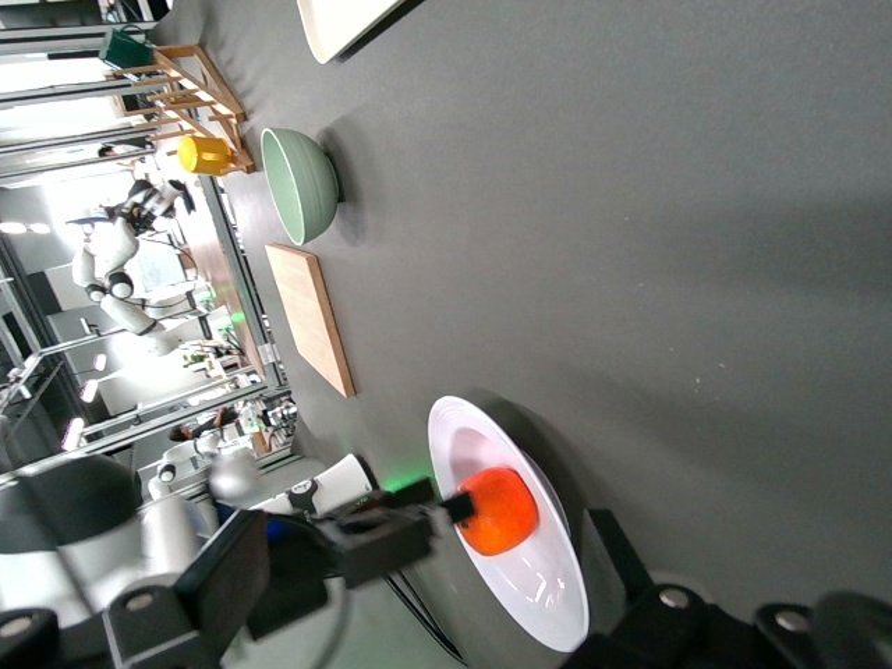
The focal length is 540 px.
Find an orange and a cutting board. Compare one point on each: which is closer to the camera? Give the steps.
Orange: pixel (503, 521), depth ≈ 42.2 cm
Cutting board: pixel (296, 268), depth ≈ 89.4 cm
Depths: 42.2 < 89.4
Closer: orange
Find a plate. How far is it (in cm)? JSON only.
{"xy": [534, 579], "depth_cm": 46.2}
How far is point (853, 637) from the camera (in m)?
0.087
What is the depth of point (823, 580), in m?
0.233
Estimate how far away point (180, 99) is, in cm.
109.6
